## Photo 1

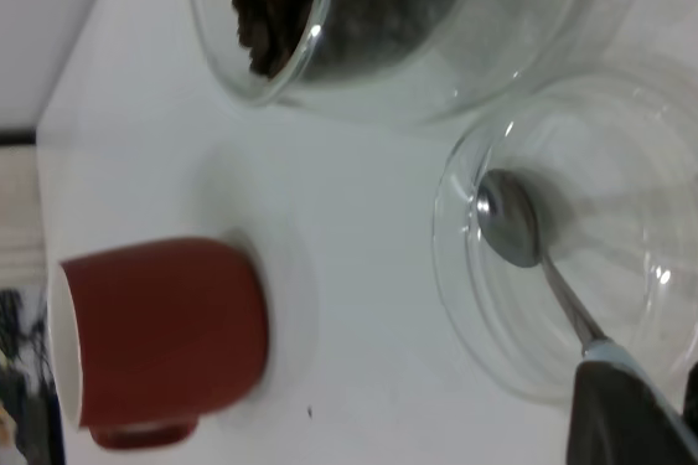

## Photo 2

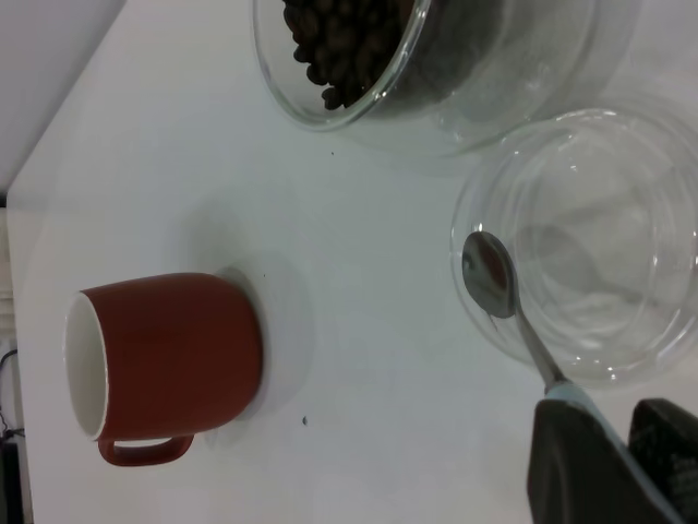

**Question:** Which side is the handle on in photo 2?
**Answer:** Left.

